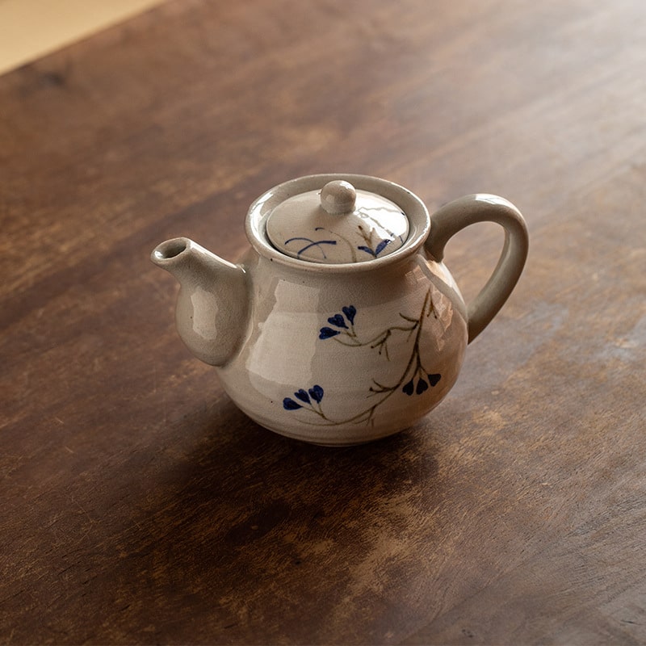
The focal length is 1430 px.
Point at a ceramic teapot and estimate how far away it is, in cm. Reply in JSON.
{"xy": [338, 304], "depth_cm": 65.8}
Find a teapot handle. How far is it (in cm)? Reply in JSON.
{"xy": [508, 256], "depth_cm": 71.5}
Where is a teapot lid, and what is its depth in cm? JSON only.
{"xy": [337, 224], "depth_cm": 66.4}
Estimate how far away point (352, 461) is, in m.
0.713
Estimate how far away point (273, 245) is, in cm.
66.9
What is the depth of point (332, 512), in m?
0.685
